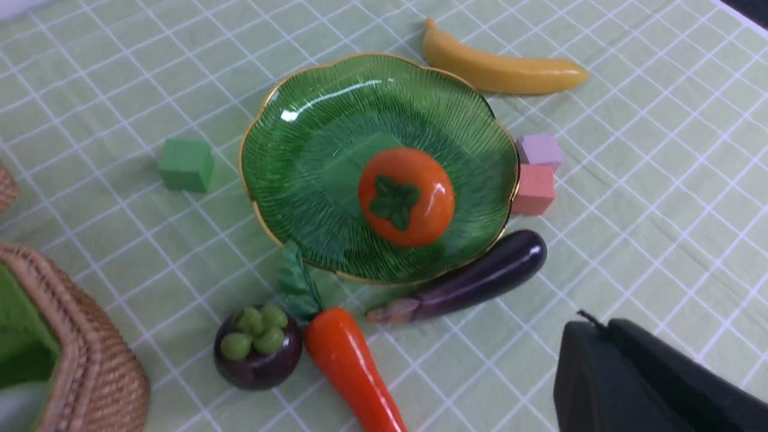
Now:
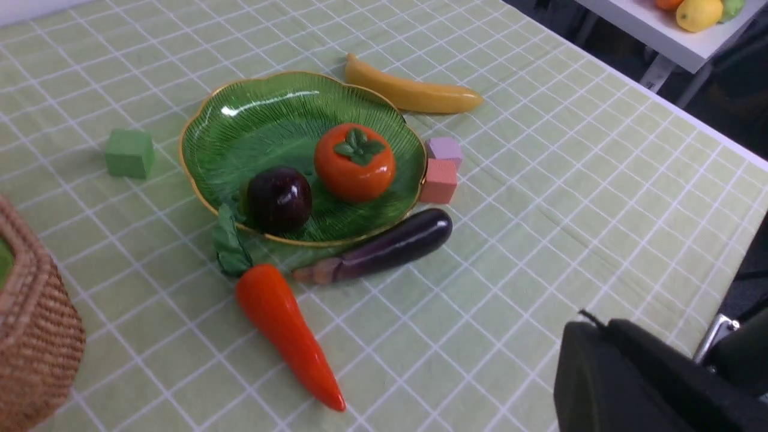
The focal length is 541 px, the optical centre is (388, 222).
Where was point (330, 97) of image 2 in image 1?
[405, 80]
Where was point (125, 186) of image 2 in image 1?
[184, 201]
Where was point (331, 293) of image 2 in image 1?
[407, 332]
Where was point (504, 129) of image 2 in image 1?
[613, 111]
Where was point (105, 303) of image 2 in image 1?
[169, 343]
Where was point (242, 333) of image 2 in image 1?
[312, 381]
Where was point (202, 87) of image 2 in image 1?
[262, 72]
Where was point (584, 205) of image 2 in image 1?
[707, 213]
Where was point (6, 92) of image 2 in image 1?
[55, 87]
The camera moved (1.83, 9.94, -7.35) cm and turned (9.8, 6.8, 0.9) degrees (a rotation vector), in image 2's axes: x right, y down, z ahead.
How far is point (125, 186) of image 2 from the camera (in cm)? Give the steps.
Same point in image 1: (184, 201)
Lens distortion: small
Corrected for the turn = (184, 201) rotated by (-9.8, -6.8, -0.9) degrees = (105, 299)
Shift in y = 299 − 186 = 113 px
Pixels from centre = 299 − 222 = 77 px
Depth = (focal length × move down − pixels from centre × move ahead) ÷ shift = (541 × 9.94 − 77 × (-7.35)) ÷ 113 = (5377.54 − (-565.95)) ÷ 113 = 5943.49 ÷ 113 = 52.6 cm
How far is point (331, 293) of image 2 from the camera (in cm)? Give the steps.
Same point in image 1: (407, 332)
Lens distortion: small
Corrected for the turn = (407, 332) rotated by (-9.8, -6.8, -0.9) degrees = (344, 434)
Shift in y = 434 − 293 = 141 px
Pixels from centre = 434 − 222 = 212 px
Depth = (focal length × move down − pixels from centre × move ahead) ÷ shift = (541 × 9.94 − 212 × (-7.35)) ÷ 141 = (5377.54 − (-1558.2)) ÷ 141 = 6935.74 ÷ 141 = 49.2 cm
